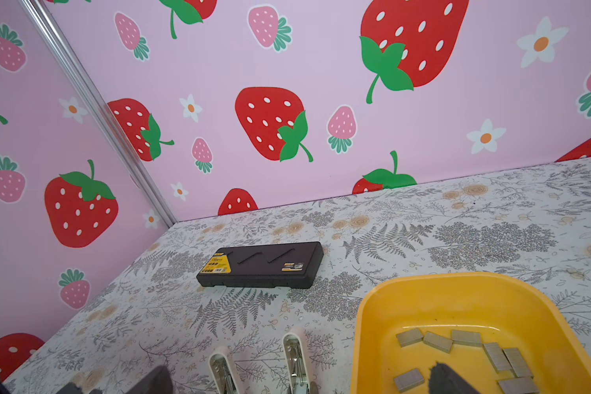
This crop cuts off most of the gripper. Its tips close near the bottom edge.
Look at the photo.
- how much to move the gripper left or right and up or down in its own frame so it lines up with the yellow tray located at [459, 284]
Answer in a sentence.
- Shift 168 mm right and 85 mm down.
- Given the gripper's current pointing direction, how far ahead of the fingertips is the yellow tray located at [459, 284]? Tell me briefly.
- 159 mm forward.
